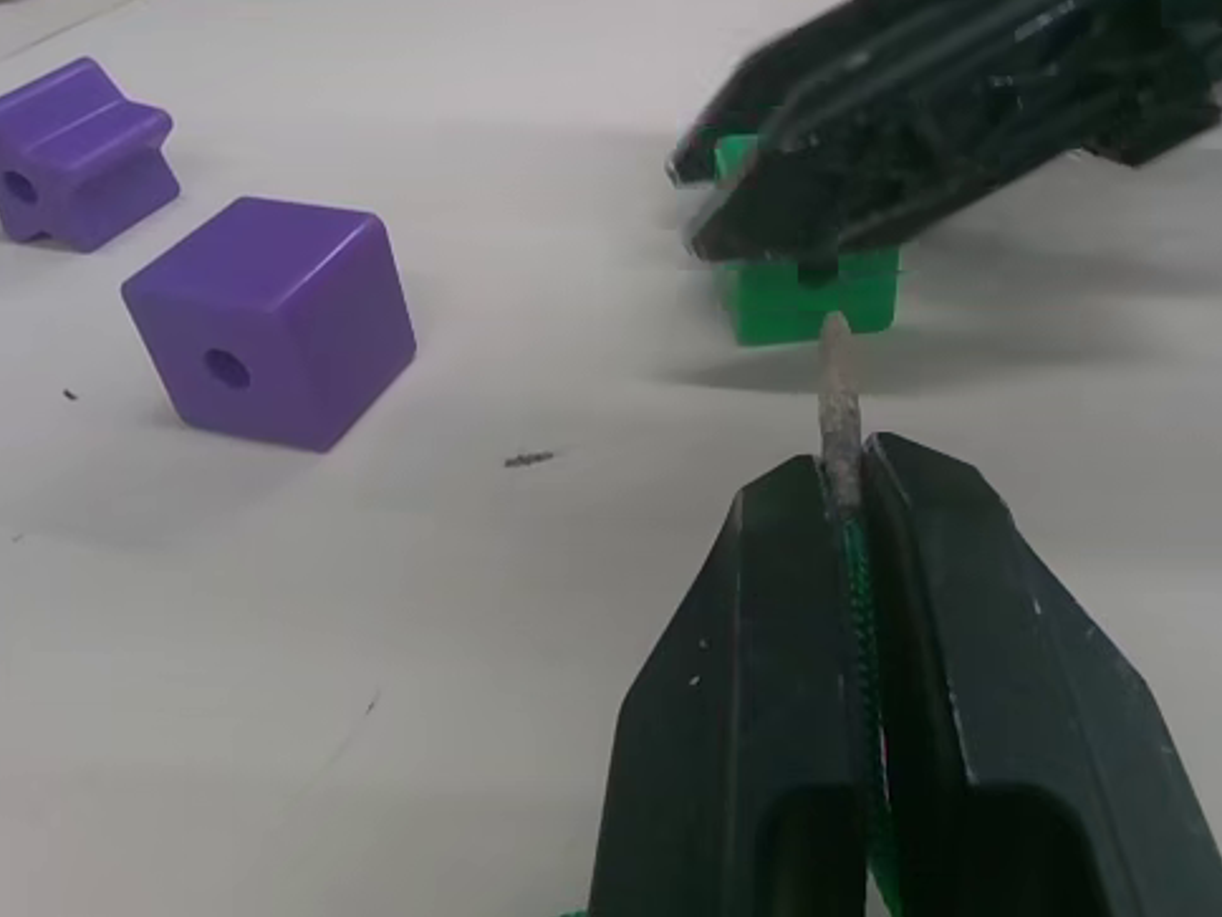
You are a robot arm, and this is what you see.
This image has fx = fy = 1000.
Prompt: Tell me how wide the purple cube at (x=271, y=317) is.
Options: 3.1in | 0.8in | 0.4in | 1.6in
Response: 1.6in

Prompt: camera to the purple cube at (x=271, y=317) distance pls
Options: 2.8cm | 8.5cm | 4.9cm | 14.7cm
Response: 14.7cm

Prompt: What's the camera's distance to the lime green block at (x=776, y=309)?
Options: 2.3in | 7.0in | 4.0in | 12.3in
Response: 7.0in

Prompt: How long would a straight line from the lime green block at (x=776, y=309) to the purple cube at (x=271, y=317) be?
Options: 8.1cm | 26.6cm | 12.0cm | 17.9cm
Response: 8.1cm

